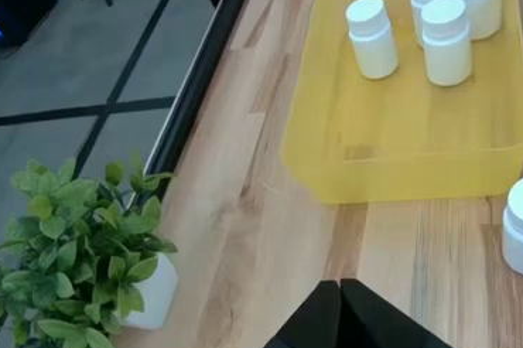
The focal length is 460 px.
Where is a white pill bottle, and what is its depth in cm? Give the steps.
Location: (365, 12)
Endpoints: (352, 41), (390, 33)
Apparent size = √((390 − 352)² + (41 − 33)²) = 39 px
True size ≈ 3.7 cm
Distance = focal length × true size ÷ apparent size = 460 × 3.7 ÷ 39 = 43.6 cm
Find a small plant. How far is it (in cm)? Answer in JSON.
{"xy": [82, 245], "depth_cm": 32.5}
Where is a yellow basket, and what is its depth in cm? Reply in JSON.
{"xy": [397, 139], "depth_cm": 42.0}
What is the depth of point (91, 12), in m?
2.617
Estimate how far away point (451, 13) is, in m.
0.377
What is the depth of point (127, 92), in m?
2.050
